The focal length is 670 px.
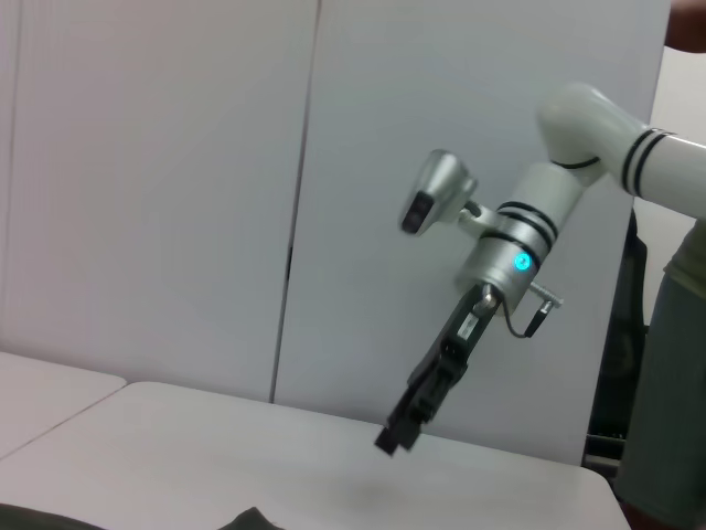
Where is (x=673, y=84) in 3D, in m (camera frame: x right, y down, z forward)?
(1.035, -0.583, 2.144)

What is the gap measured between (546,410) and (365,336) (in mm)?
231

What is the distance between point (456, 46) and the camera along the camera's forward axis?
2.487 feet

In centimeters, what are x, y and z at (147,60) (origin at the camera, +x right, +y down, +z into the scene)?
(-24.0, -25.2, 81.9)

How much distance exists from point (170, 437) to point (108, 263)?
0.885 feet

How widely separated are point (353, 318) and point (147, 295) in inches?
10.52

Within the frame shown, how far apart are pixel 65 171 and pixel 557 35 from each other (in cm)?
61.0

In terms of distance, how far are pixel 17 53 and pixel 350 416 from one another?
24.17 inches

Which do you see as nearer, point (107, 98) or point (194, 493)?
point (194, 493)

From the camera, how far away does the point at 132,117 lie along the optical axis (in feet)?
2.73

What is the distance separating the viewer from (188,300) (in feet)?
2.80

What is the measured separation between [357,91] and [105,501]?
50.3 cm

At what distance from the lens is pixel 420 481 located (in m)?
0.69

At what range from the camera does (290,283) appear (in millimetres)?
827

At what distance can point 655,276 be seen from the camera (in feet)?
7.80

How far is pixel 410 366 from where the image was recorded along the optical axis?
817 mm

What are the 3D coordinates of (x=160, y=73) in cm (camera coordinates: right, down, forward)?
(-22.4, -23.6, 81.8)

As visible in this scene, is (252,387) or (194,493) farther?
(252,387)

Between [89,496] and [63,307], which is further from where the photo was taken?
[63,307]

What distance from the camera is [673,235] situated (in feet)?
7.73

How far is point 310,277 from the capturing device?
0.82 metres
